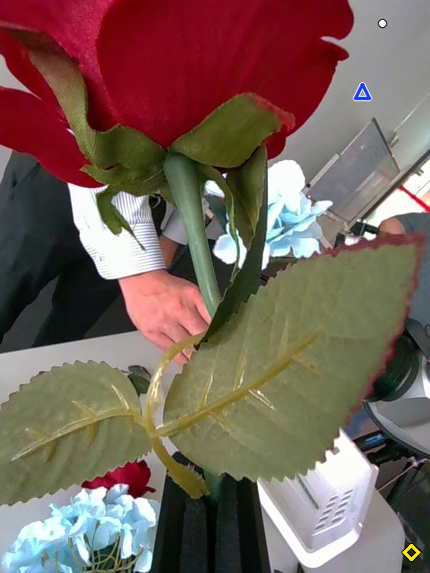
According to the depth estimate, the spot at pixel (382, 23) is 2.6 m from the camera.
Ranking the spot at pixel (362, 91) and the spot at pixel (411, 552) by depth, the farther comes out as the spot at pixel (362, 91).
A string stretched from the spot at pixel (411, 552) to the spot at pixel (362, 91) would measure 3.4 m.
